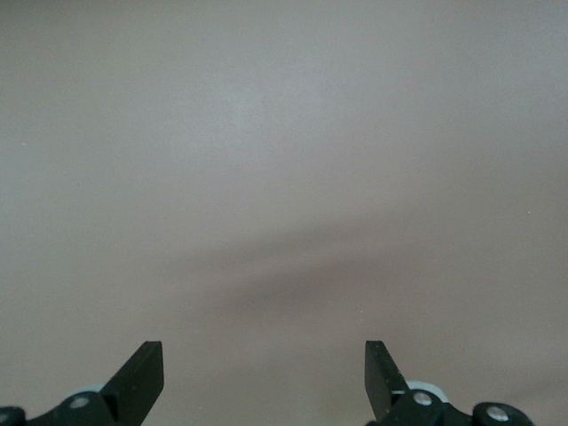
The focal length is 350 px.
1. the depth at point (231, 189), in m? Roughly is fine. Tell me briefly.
About 0.56 m.
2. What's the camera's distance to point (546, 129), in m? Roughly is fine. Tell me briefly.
It's about 0.57 m away.
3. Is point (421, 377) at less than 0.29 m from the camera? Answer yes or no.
no
